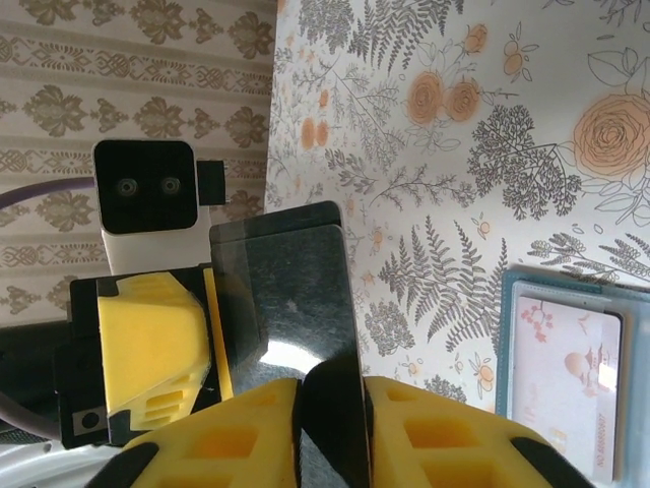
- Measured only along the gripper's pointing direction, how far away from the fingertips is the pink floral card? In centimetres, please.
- 8.9 centimeters
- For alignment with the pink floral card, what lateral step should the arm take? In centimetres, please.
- 12.5 centimeters to the right
